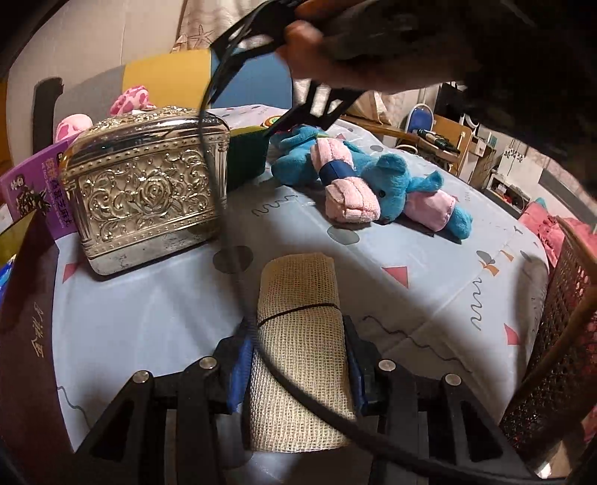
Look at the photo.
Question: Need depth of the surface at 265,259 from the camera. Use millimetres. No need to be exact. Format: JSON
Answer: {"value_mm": 169}

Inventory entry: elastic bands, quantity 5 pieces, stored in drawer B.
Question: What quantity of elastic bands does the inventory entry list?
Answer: The entry lists 5 pieces.

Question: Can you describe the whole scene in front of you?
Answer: A table with a pale cover printed with shapes and squiggles holds an ornate silver box, some blue and pink soft toys and a beige cloth bundle. The gripper's black jaws are on either side of the bundle, and a hand and another black gripper-like device reach in from above. A brown woven basket stands at the right, and a cluttered room is visible behind.

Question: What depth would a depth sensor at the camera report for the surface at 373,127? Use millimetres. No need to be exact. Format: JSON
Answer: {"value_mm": 876}

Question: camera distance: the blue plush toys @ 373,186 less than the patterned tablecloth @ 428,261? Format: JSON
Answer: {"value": false}

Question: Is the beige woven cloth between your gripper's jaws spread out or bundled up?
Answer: It is bundled up into a compact shape with a thin dark band around it.

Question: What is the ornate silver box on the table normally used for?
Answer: A decorative box like that is normally used for storing small items such as jewellery or keepsakes.

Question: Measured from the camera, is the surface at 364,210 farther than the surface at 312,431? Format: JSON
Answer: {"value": true}

